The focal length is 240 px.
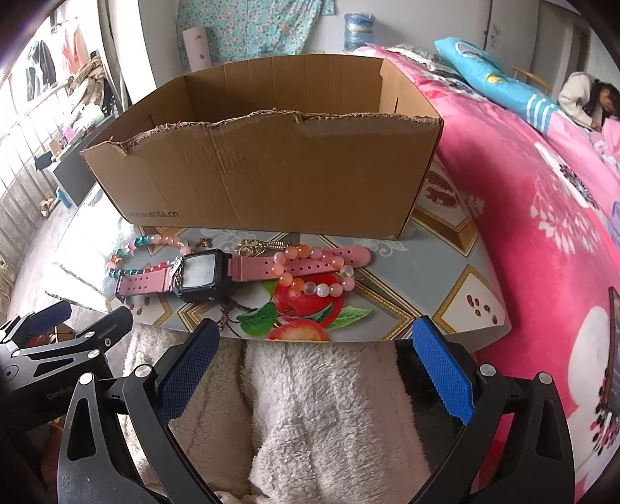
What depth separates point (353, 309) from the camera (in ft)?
0.599

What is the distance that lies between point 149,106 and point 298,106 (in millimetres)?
227

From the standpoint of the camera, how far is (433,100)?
0.380 m

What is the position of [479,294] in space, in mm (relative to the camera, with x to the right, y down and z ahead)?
(153, 38, 184)

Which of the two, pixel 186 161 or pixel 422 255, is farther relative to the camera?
pixel 422 255

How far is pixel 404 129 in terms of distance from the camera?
11.8cm

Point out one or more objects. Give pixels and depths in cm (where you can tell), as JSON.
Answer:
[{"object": "multicolour bead bracelet", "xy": [132, 252]}, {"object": "pink-strapped watch", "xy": [217, 271], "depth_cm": 17.9}, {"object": "pink bedspread", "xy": [543, 194]}, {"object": "pink-orange bead bracelet", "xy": [314, 271]}, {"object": "open cardboard box", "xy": [271, 167], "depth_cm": 15.4}]

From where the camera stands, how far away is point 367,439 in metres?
0.141

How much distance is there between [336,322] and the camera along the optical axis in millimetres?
177

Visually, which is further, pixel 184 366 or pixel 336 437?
pixel 336 437

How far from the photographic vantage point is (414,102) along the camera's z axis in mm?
154

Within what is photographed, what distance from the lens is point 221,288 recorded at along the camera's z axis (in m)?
0.178

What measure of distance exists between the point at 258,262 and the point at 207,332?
0.103m

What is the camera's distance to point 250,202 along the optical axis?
0.189 metres

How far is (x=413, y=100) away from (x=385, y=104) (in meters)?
0.120

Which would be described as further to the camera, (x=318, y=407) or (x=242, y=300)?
(x=242, y=300)

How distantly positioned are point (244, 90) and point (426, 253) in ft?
1.114

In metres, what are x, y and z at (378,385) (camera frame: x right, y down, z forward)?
(0.047, 0.101, 0.159)
